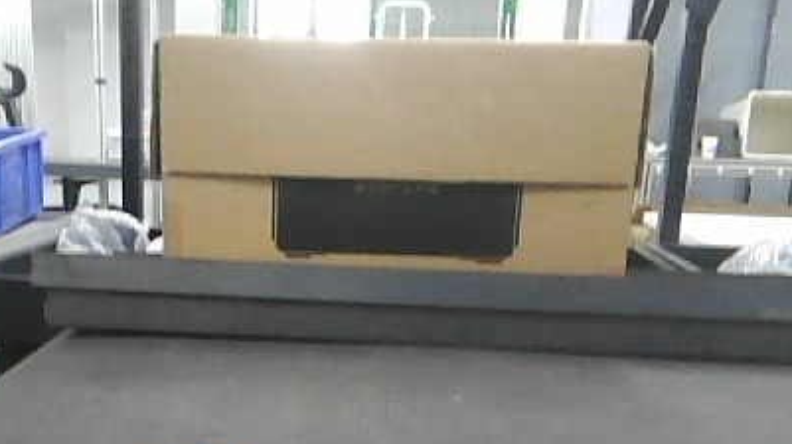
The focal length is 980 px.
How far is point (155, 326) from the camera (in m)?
0.99
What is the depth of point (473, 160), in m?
0.94
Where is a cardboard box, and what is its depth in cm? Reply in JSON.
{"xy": [405, 154], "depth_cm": 94.3}
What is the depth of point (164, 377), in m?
0.86
